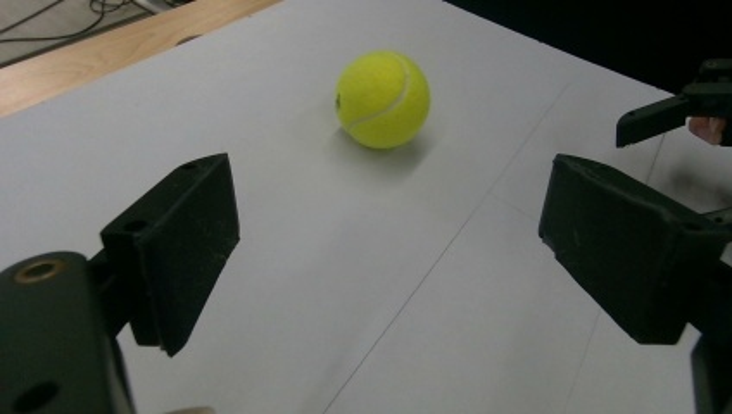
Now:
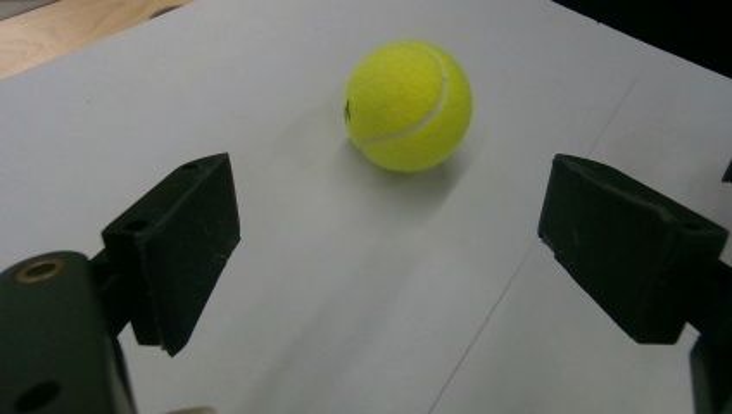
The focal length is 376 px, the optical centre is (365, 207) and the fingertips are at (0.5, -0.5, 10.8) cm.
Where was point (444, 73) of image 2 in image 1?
[406, 71]
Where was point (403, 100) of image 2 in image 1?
[377, 90]
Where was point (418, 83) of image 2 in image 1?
[388, 78]
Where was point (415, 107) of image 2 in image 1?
[386, 95]
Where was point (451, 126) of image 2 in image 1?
[414, 109]
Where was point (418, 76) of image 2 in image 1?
[387, 73]
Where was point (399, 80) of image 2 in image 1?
[374, 76]
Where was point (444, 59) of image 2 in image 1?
[407, 62]
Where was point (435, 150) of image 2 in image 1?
[404, 129]
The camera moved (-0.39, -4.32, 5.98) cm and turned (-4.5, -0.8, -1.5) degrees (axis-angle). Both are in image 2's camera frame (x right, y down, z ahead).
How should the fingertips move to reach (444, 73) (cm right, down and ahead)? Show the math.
In image 1: (406, 71)
Lens distortion: small
With the camera's turn undone = (406, 71) rotated by (4.5, 0.8, 1.5) degrees = (417, 38)
Shift in y = 38 - 73 = -35 px
Pixels from centre = 38 - 207 = -169 px
Depth = (focal length × move down - pixels from centre × move ahead) / shift = (376 × (-4.32) - (-169) × 5.98) / (-35) = (-1624.32 - (-1010.62)) / (-35) = -613.7 / (-35) = 17.5 cm
Right of the camera = (x - centre x) × depth / focal length = (444 - 365) × 17.5 / 376 = 3.7 cm
Down from the camera = (y - centre y) × depth / focal length = (73 - 207) × 17.5 / 376 = -6.2 cm
Offset = (right, down, depth) - fingertips = (3.7, -6.2, 17.5) - (0.5, -0.5, 10.8) = (3.2, -5.7, 6.7) cm
Between the fingers? no
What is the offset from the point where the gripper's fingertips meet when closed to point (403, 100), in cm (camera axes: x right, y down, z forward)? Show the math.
In image 1: (377, 90)
Lens distortion: small
With the camera's turn undone = (377, 90) rotated by (4.5, 0.8, 1.5) degrees = (386, 57)
Shift in y = 57 - 100 = -43 px
Pixels from centre = 57 - 207 = -150 px
Depth = (focal length × move down - pixels from centre × move ahead) / shift = (376 × (-4.32) - (-150) × 5.98) / (-43) = (-1624.32 - (-897)) / (-43) = -727.32 / (-43) = 16.9 cm
Right of the camera = (x - centre x) × depth / focal length = (403 - 365) × 16.9 / 376 = 1.7 cm
Down from the camera = (y - centre y) × depth / focal length = (100 - 207) × 16.9 / 376 = -4.8 cm
Offset = (right, down, depth) - fingertips = (1.7, -4.8, 16.9) - (0.5, -0.5, 10.8) = (1.2, -4.3, 6.1) cm
Between the fingers? no
